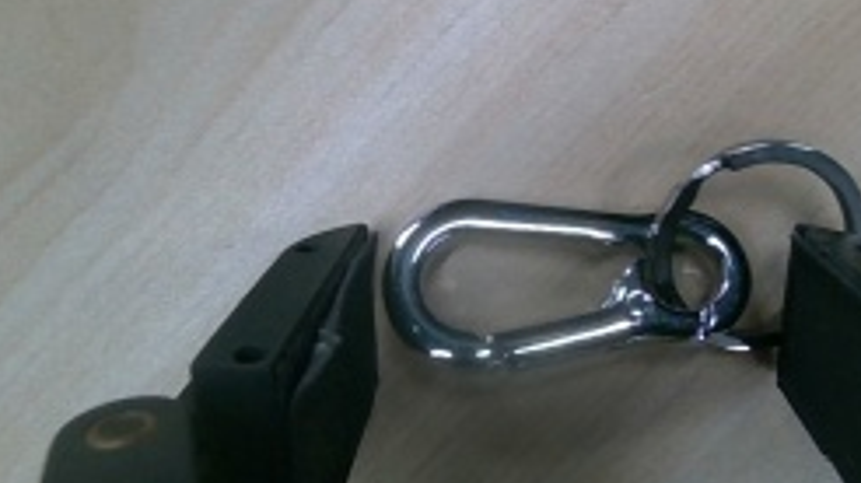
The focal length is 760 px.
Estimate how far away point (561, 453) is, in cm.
11.0
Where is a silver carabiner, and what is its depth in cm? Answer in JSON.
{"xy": [638, 313], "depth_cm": 10.8}
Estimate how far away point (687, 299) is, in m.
0.111
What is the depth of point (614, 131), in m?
0.110
